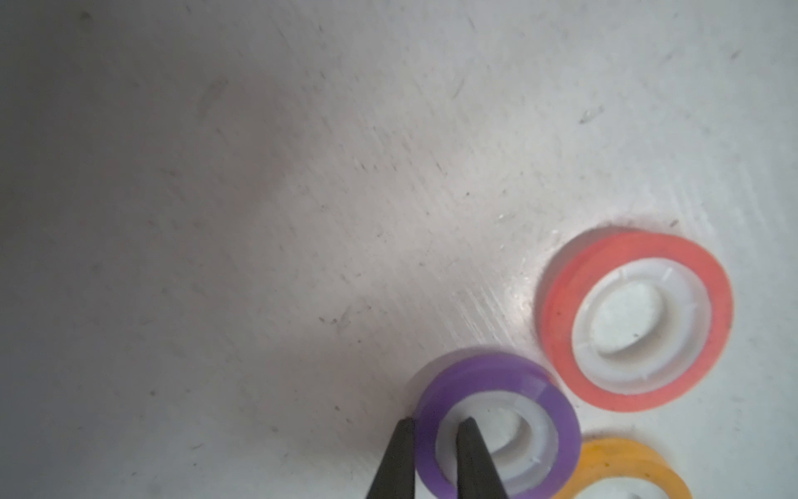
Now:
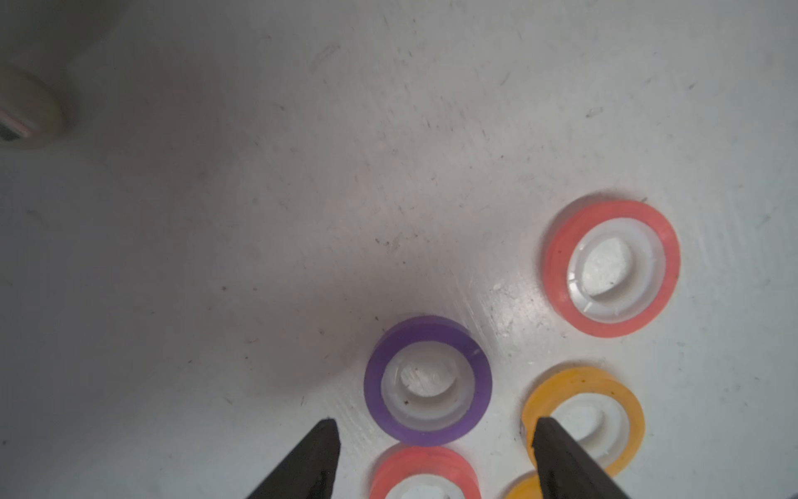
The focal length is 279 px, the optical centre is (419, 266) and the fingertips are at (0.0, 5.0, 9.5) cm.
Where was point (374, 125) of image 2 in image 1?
[292, 178]
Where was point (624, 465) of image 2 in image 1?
out of view
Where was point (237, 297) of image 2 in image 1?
[169, 402]
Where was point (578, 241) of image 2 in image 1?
[582, 299]
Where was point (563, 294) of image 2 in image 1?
[570, 366]
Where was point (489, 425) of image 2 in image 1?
out of view
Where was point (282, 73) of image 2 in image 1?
[162, 128]
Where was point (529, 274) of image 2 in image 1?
[523, 337]
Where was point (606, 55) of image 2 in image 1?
[602, 28]
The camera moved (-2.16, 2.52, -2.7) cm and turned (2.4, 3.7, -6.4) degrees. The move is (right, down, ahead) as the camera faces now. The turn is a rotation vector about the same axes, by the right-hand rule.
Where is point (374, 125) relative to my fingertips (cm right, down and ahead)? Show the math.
Match in image 1: (292, 178)
Lens distortion: small
Corrected for the turn = (292, 178) rotated by (-2.4, -3.7, 6.4) degrees = (282, 173)
Parallax in x = 282 - 374 = -92 px
Pixels from centre = 282 - 419 = -137 px
Depth = (focal length * move right - pixels from centre * move ahead) / parallax = (279 * (-2.16) - (-137) * (-2.7)) / (-92) = (-602.64 - 369.9) / (-92) = -972.54 / (-92) = 10.6 cm
Right of the camera: about -1.7 cm
Down from the camera: about -5.0 cm
Offset = (right, down, depth) - fingertips = (-1.7, -5.0, 10.6) - (0.0, 5.0, 9.5) = (-1.7, -10.0, 1.1) cm
Would closing now pinch that exact spot? no
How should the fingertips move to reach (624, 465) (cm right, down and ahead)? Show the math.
Match in image 1: out of view, so can't triangulate
Depth: about 12.8 cm
Right of the camera: about 9.4 cm
Down from the camera: about 8.6 cm
Offset = (right, down, depth) - fingertips = (9.4, 8.6, 12.8) - (0.0, 5.0, 9.5) = (9.4, 3.6, 3.3) cm
Would closing now pinch that exact spot? no
